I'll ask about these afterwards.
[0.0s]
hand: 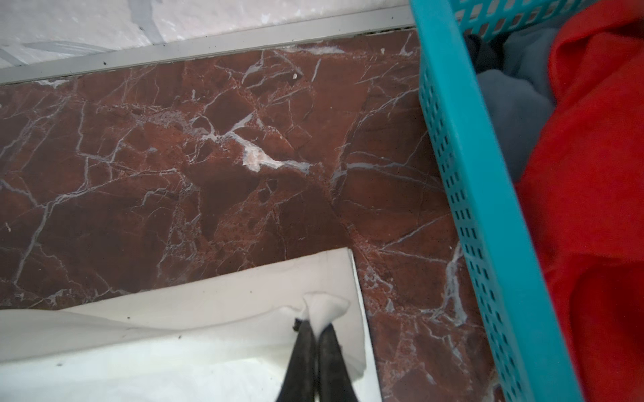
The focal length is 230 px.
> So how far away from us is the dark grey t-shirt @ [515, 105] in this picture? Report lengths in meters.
0.109
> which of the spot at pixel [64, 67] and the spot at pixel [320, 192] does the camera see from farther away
spot at pixel [64, 67]
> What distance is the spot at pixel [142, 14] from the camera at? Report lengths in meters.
0.232
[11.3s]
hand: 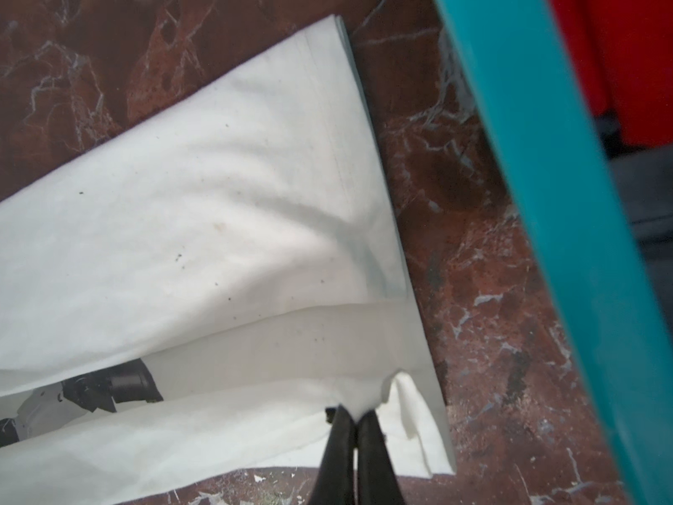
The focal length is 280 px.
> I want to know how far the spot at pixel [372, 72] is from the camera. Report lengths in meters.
0.146
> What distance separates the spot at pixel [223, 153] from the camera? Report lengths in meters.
0.168
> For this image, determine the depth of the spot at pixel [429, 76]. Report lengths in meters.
0.139
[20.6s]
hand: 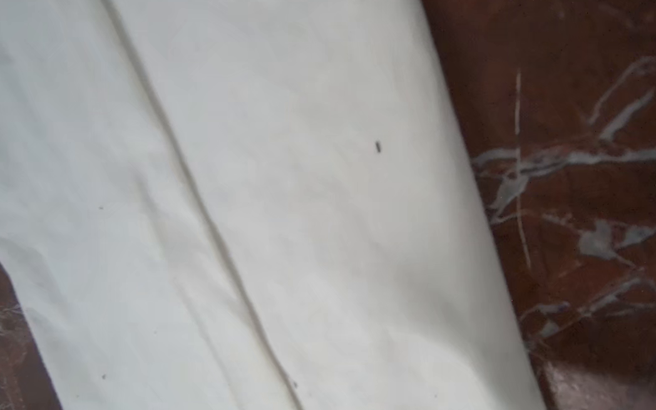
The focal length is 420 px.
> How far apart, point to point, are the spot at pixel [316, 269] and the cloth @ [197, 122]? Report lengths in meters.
0.051
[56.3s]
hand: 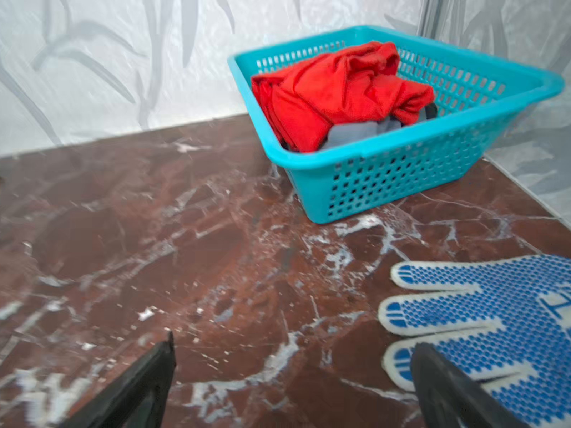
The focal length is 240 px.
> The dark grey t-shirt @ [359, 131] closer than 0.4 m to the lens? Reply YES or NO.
YES
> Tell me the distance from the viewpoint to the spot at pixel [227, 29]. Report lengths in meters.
0.453
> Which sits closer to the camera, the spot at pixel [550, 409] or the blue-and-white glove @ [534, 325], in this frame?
spot at pixel [550, 409]
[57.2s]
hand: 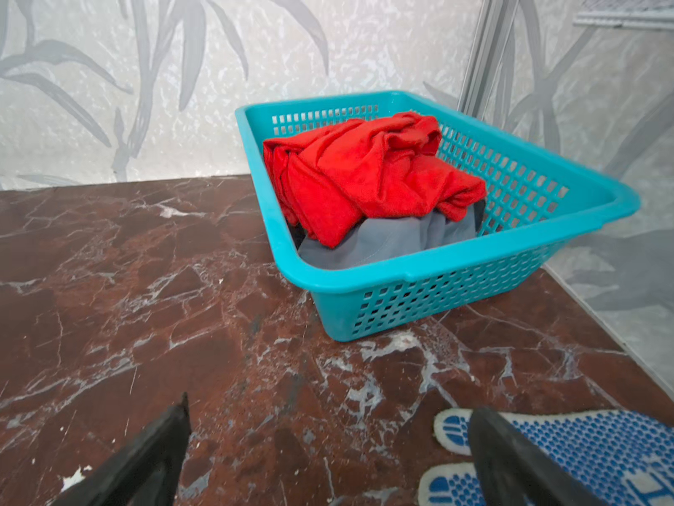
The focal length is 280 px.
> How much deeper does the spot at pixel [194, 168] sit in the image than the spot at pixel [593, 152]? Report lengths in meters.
0.175
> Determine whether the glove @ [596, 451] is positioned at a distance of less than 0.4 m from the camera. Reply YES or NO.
YES
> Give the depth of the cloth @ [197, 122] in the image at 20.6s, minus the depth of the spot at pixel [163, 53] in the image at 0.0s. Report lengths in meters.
-0.128
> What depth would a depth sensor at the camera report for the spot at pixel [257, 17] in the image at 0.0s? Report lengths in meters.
0.235
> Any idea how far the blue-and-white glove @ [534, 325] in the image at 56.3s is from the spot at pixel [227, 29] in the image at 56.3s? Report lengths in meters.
0.565
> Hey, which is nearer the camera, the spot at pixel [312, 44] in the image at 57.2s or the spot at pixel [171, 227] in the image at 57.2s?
spot at pixel [171, 227] in the image at 57.2s
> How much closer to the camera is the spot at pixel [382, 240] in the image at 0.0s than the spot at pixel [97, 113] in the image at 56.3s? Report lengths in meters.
0.347
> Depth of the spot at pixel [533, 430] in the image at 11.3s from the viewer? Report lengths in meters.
0.150
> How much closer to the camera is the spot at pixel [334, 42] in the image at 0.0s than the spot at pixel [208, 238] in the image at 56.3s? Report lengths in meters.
0.072
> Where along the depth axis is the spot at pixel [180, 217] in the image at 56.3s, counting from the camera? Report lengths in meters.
0.311
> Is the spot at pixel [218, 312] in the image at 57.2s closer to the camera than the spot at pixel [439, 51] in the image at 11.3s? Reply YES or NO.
NO
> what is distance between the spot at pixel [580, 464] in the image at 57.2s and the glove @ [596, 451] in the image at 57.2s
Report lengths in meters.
0.015
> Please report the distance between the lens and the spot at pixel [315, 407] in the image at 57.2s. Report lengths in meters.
0.201
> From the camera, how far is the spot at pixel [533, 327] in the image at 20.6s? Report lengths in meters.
0.101
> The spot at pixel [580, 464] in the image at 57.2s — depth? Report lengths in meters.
0.175
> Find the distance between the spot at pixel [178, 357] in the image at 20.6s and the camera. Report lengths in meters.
0.162
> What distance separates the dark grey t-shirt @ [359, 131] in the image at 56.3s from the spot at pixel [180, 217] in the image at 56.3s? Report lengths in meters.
0.235
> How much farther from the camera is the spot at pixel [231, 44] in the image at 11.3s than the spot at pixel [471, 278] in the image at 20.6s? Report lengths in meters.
0.060
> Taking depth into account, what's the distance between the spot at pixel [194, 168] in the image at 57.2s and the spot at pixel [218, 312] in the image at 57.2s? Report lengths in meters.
0.338
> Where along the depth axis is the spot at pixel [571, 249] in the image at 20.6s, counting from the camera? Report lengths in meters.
0.093
